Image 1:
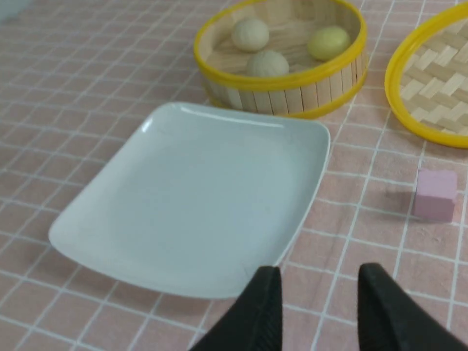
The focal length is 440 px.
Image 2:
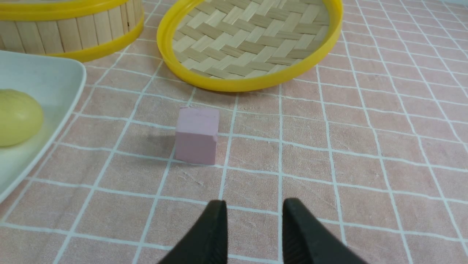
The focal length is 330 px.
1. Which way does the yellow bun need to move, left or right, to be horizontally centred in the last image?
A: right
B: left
A
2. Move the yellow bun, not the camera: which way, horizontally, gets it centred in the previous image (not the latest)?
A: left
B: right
A
